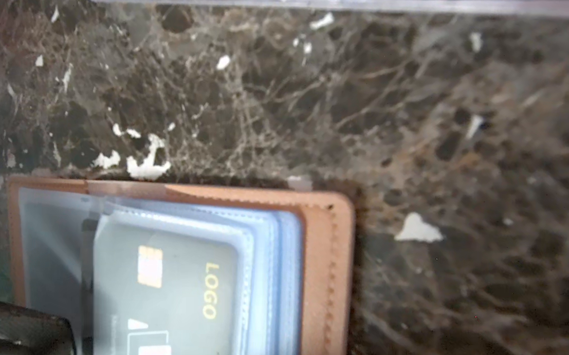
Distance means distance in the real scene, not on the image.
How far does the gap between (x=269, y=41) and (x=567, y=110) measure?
0.205 feet

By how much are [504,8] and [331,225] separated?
4.9cm

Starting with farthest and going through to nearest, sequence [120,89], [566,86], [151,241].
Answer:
1. [120,89]
2. [151,241]
3. [566,86]

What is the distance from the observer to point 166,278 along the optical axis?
0.093 metres

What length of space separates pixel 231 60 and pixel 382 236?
6.0cm

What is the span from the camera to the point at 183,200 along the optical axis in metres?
0.100

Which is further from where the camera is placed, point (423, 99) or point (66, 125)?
point (66, 125)

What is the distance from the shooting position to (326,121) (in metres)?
0.089

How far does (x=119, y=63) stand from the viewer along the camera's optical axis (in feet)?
0.394

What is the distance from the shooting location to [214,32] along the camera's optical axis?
10.3 centimetres

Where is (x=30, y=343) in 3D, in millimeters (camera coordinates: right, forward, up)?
(-82, 95, -50)

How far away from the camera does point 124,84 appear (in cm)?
11.9

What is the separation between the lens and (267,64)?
0.314ft

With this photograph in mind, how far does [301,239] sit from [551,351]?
0.165 feet

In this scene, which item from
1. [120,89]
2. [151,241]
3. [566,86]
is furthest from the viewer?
[120,89]

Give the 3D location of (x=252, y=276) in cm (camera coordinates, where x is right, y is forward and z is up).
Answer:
(-0.8, 8.6, -2.4)

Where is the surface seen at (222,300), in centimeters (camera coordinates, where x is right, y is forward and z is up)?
(-1.7, 8.8, -3.1)

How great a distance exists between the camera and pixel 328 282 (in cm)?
8.3

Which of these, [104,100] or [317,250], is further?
[104,100]

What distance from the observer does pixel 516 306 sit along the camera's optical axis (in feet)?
0.240

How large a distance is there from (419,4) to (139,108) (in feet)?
0.281

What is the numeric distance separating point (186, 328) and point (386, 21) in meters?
0.087
